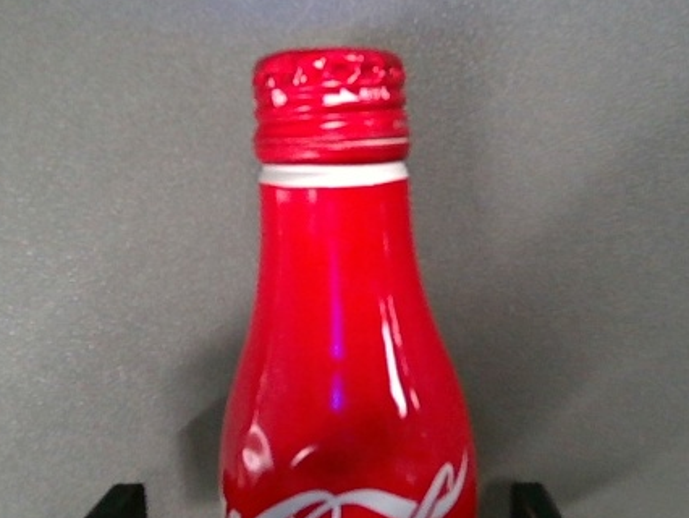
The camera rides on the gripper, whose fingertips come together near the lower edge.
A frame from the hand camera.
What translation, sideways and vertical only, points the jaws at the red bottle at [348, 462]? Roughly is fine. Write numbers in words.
Right one centimetre / up three centimetres.
